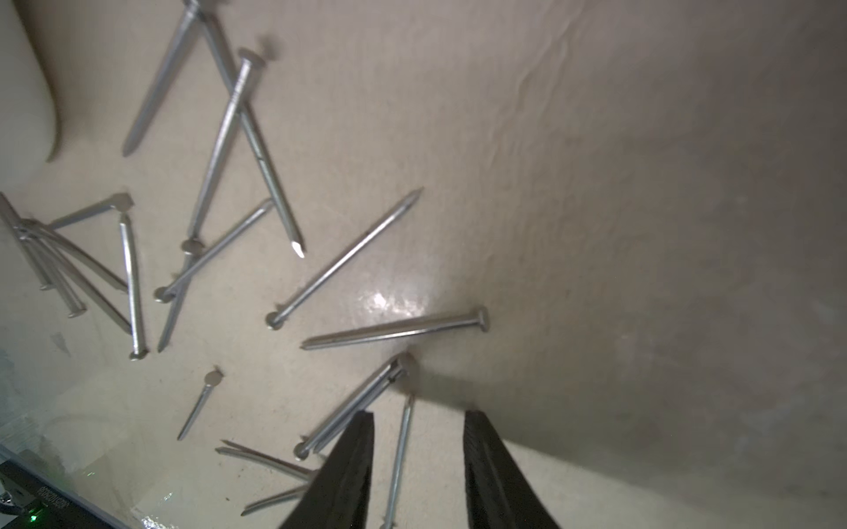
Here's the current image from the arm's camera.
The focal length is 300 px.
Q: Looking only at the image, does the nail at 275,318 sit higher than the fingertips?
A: yes
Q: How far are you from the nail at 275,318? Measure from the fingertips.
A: 0.067 m
